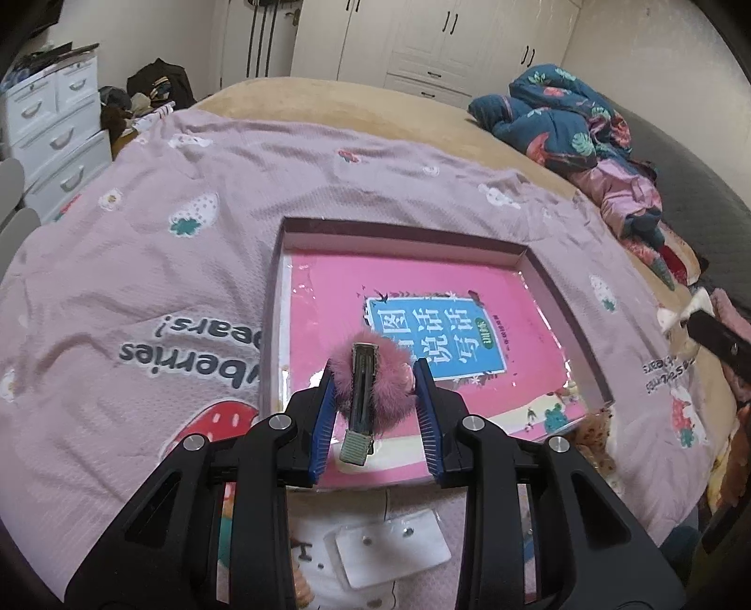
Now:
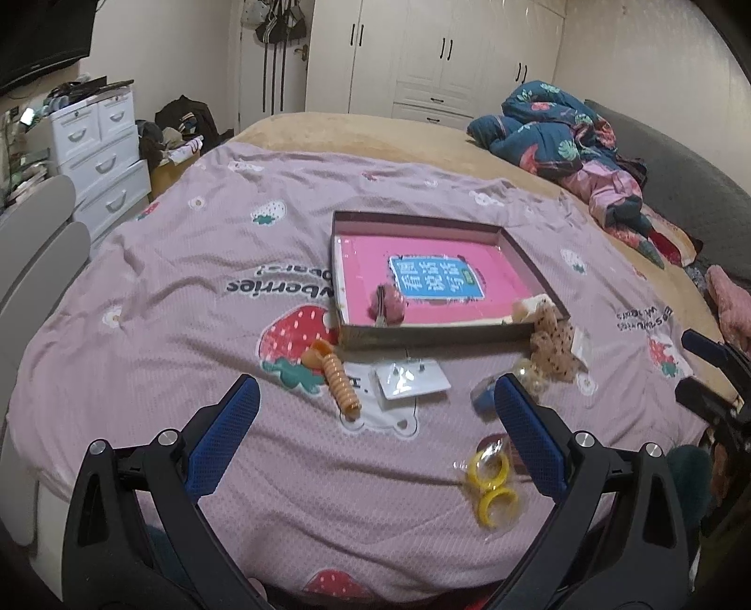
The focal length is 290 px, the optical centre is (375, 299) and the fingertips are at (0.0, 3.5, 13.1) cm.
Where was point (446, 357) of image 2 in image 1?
[450, 499]
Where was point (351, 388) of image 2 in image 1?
[299, 566]
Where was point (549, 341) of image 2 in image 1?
[591, 456]
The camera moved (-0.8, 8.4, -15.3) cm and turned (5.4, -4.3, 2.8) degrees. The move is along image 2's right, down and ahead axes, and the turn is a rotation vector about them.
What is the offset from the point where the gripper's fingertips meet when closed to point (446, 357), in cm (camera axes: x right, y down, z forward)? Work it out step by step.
Same point in image 1: (450, 499)
Lens distortion: too large to triangulate
Depth by eye ~ 29.6 cm
Right of the camera ~ 7.6 cm
Down from the camera ~ 6.2 cm
Offset = (right, down, depth) - fingertips = (7.6, 6.2, 29.6) - (0.0, 3.5, 13.1) = (7.6, 2.7, 16.5) cm
Between the fingers? no
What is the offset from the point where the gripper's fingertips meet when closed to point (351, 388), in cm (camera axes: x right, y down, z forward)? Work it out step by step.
Same point in image 1: (299, 566)
Lens distortion: too large to triangulate
Depth by eye ~ 24.1 cm
Right of the camera ~ -2.0 cm
Down from the camera ~ 7.7 cm
Offset = (right, down, depth) - fingertips = (-2.0, 7.7, 24.1) - (0.0, 3.5, 13.1) = (-2.0, 4.2, 11.0) cm
Between the fingers? no
